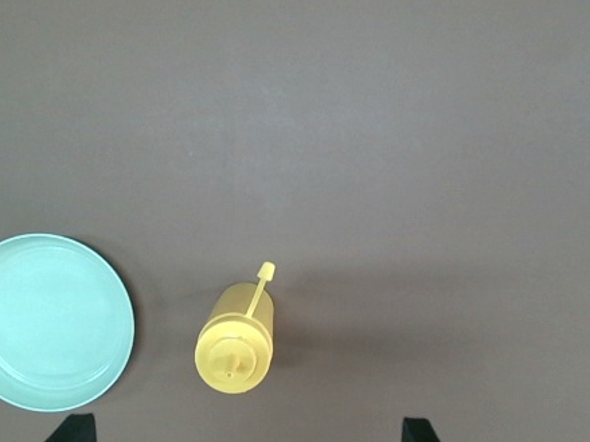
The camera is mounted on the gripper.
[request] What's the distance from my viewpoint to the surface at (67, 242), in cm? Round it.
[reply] Looks like 55 centimetres.
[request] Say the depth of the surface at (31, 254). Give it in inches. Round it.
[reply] Estimated at 22 inches.
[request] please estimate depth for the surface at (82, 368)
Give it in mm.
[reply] Roughly 573 millimetres.
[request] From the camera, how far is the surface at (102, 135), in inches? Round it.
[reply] It's roughly 22 inches from the lens.
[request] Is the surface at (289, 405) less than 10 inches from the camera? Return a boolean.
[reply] false
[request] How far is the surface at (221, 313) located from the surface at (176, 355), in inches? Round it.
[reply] Looks like 7 inches.
